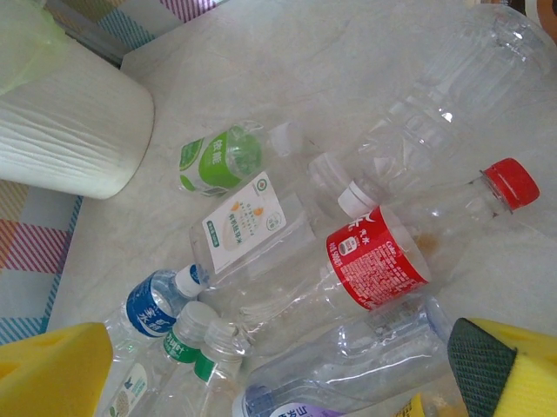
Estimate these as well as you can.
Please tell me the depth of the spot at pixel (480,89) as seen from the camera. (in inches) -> 8.5 inches.
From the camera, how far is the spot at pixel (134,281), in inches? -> 19.0 inches.
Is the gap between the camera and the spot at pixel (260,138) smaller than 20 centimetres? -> No.
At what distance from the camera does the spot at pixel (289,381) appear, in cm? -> 24.3 centimetres.
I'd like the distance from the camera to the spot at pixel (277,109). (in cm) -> 39.4 centimetres.
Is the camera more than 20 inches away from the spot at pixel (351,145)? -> No.
